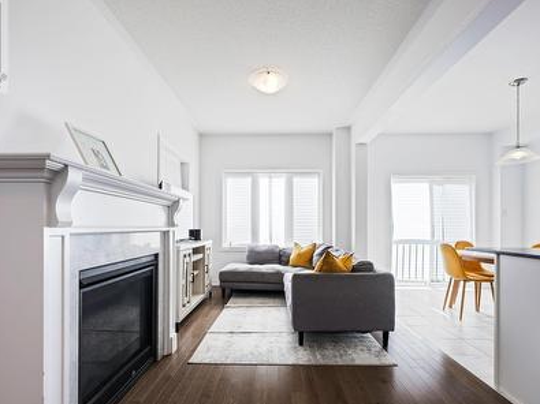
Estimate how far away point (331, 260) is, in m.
2.807
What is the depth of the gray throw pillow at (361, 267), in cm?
285.0
